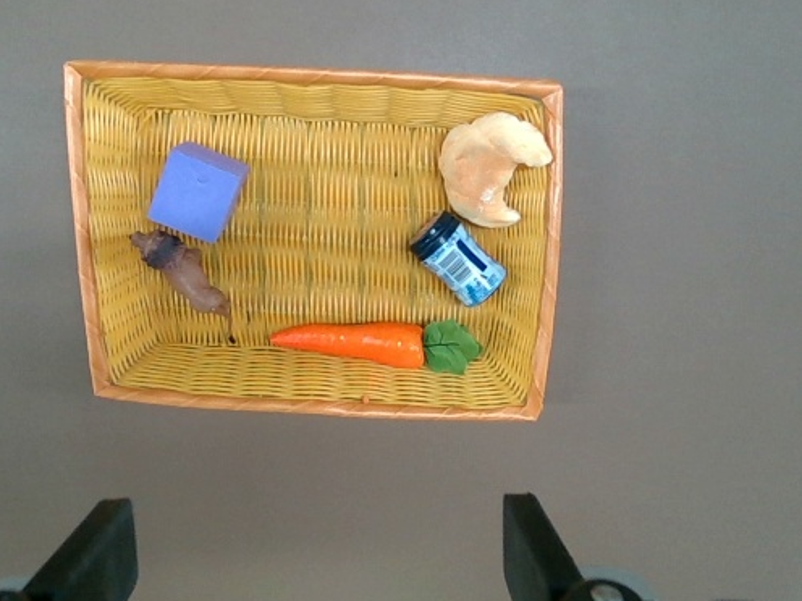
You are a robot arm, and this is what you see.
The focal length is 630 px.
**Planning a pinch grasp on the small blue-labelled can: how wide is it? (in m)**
To grasp the small blue-labelled can, the gripper must open about 0.04 metres.

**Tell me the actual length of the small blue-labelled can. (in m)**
The real-world length of the small blue-labelled can comes to approximately 0.08 metres.

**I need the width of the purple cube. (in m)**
The real width of the purple cube is roughly 0.06 metres.

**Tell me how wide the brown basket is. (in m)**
Edge to edge, the brown basket spans 0.39 metres.

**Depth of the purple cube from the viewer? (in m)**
The distance from the camera to the purple cube is 0.50 metres.

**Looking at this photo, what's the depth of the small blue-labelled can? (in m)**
The distance from the camera to the small blue-labelled can is 0.53 metres.

